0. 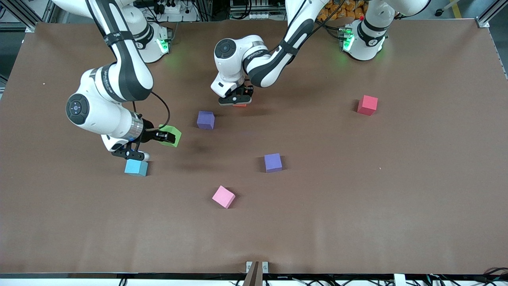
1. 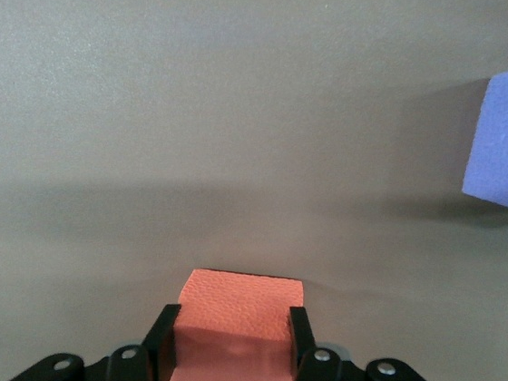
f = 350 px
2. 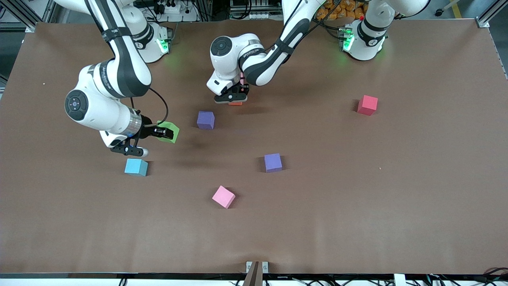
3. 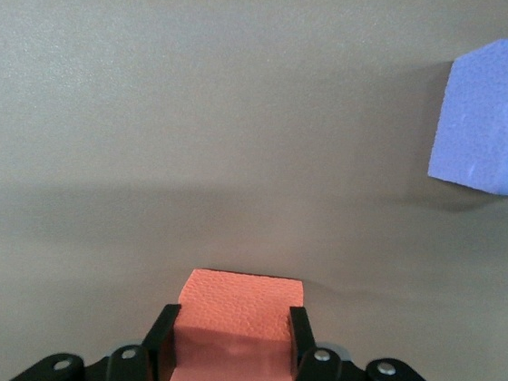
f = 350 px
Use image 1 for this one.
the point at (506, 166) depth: 149 mm
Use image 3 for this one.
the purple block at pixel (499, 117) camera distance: 130 mm
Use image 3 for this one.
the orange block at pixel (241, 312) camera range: 146 mm
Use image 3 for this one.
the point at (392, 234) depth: 188 mm
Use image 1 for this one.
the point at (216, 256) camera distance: 194 mm
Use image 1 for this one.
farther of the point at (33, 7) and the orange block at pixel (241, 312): the point at (33, 7)
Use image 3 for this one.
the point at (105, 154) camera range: 187 mm
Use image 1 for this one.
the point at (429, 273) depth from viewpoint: 188 mm
